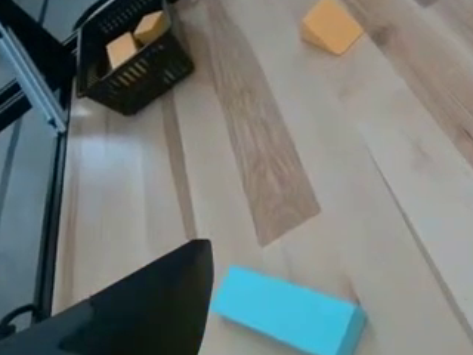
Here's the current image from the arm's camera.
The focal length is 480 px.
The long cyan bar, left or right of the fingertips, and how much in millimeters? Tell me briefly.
Approximately 21 millimetres left.
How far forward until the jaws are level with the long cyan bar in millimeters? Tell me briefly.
The long cyan bar is 116 millimetres ahead.
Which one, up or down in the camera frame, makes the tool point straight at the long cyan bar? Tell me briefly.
Down.
